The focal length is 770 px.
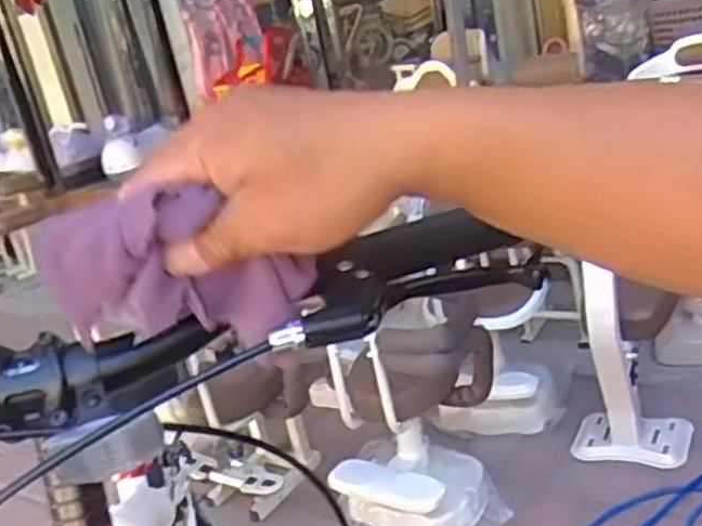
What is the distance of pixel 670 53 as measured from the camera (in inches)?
76.94

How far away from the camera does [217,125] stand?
0.331 m

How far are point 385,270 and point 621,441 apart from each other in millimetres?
1205

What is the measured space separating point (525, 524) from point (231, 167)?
1.279 metres

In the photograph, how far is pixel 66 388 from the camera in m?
0.381

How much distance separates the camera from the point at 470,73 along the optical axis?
7.332 ft

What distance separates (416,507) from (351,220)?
1089mm

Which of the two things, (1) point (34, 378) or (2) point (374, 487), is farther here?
(2) point (374, 487)

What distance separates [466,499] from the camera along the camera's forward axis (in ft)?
4.522

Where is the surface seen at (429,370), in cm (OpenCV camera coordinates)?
(12.5, 17.2, 123.4)

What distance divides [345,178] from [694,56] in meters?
1.894

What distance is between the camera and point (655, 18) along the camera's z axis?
213.0 centimetres

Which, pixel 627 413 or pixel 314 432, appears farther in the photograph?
pixel 314 432

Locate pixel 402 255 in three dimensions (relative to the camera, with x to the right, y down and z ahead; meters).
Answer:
(0.030, -0.004, 0.452)

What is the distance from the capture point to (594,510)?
1456 mm

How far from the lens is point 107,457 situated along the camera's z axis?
37.8 cm

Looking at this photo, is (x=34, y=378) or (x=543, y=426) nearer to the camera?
(x=34, y=378)

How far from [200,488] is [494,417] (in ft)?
2.060

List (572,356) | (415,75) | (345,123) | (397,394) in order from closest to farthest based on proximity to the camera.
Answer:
(345,123) → (397,394) → (572,356) → (415,75)

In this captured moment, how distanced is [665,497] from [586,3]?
1.595 meters

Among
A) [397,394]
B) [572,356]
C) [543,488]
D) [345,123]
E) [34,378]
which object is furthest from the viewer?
[572,356]

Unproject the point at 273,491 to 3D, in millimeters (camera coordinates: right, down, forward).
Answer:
(-149, 441, 1493)

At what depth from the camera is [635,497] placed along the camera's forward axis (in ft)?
4.537
